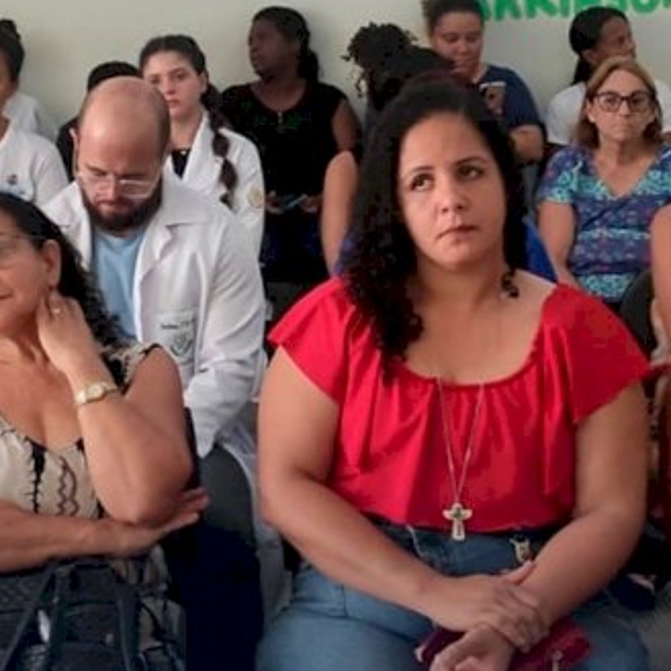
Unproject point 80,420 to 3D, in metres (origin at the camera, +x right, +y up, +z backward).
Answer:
(-0.35, -0.11, -1.72)

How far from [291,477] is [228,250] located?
0.85m

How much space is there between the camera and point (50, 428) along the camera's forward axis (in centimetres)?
177

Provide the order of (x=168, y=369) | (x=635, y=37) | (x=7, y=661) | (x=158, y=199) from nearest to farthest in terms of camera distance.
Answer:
1. (x=7, y=661)
2. (x=168, y=369)
3. (x=158, y=199)
4. (x=635, y=37)

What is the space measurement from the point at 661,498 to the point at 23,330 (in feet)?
3.05

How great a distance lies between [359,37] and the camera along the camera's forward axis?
455 cm

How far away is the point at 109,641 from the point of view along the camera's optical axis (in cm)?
157

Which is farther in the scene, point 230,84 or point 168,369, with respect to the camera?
point 230,84

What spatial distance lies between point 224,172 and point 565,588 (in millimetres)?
2379

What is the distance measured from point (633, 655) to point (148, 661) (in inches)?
23.9

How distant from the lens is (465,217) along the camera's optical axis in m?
1.70

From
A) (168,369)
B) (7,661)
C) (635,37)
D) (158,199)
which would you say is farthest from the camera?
(635,37)

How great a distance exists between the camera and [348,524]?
166 cm

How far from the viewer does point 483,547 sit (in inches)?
66.3

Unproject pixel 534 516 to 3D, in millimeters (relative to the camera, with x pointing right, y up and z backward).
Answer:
(258, -234, -1699)

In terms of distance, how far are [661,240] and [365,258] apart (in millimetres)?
922

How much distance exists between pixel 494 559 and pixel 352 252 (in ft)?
1.48

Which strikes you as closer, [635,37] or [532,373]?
[532,373]

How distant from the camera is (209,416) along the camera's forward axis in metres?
2.31

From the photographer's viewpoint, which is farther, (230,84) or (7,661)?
(230,84)

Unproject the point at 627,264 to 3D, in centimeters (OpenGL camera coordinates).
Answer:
(74, 18, -330)

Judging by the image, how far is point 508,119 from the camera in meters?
4.58

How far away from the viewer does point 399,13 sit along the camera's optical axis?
480cm
